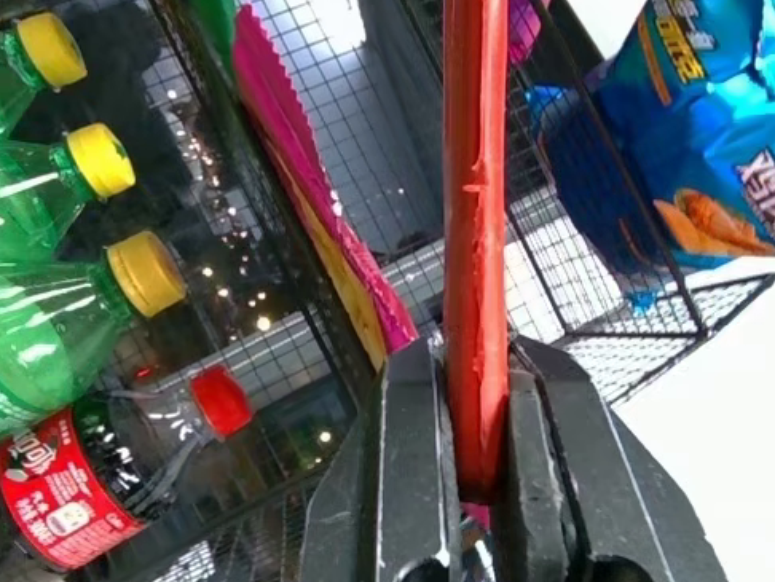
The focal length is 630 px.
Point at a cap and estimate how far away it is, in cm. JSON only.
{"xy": [147, 275], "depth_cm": 23.9}
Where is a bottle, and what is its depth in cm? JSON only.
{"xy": [48, 499], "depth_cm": 23.2}
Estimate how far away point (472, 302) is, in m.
0.075
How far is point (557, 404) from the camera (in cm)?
7.4
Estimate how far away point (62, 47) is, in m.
0.277
